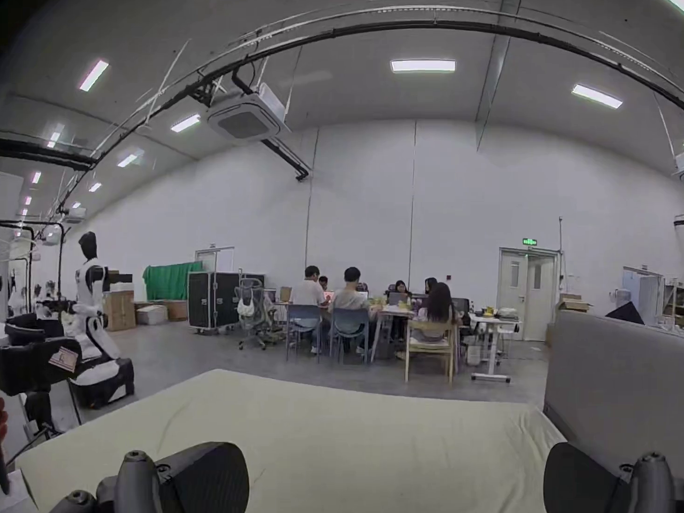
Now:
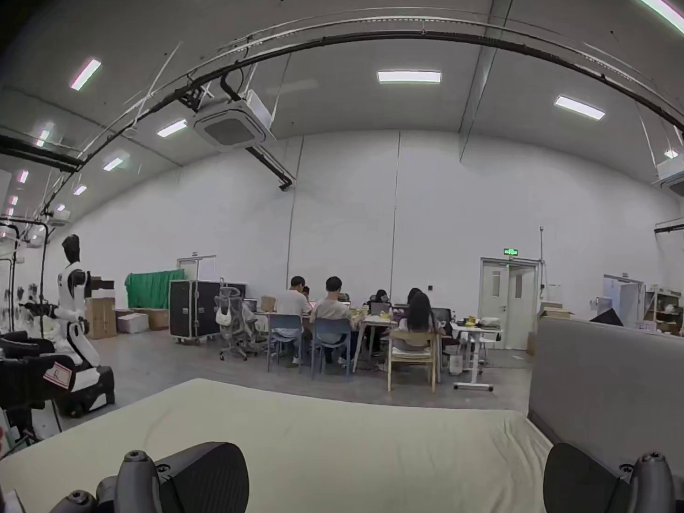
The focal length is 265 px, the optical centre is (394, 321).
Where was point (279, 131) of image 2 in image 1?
[293, 123]
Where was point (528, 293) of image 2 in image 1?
[547, 284]
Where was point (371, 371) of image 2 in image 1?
[390, 360]
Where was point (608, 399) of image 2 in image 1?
[622, 397]
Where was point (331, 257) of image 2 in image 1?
[350, 248]
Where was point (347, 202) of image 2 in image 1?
[364, 192]
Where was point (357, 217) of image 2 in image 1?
[374, 207]
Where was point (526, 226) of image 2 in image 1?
[545, 216]
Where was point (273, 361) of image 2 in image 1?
[292, 351]
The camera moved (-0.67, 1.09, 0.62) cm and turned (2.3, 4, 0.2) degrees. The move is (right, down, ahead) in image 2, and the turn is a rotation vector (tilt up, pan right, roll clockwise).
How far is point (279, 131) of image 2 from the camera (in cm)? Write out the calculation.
Same point in image 1: (293, 123)
Lens distortion: too large to triangulate
Depth by eye ≈ 555.9 cm
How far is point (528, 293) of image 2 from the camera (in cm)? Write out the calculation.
Same point in image 1: (547, 284)
Lens distortion: too large to triangulate
Depth by eye ≈ 607.9 cm
